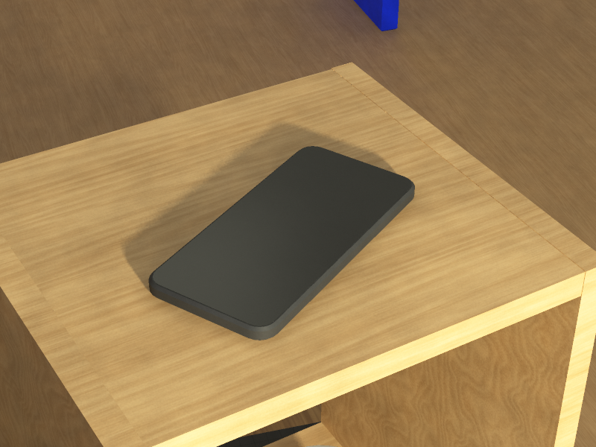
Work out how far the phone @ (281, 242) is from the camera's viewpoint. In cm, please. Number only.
62.8
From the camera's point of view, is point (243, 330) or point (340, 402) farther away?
point (340, 402)
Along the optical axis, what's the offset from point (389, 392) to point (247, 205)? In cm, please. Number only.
-19.7
